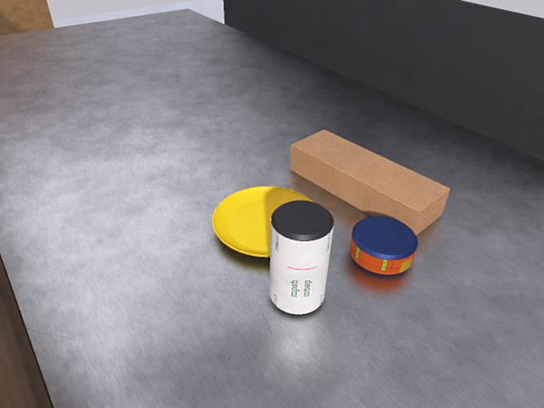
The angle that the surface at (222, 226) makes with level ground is 20 deg.
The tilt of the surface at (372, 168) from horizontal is 0 deg.
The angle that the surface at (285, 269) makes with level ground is 90 deg.
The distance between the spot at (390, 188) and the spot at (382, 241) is 10.4 cm.
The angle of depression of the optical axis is 37 deg.
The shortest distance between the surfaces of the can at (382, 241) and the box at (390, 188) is 1.4 cm.
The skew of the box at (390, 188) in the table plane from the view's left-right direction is 47 deg.
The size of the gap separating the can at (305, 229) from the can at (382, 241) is 6.3 cm.
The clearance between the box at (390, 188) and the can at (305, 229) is 15.9 cm.
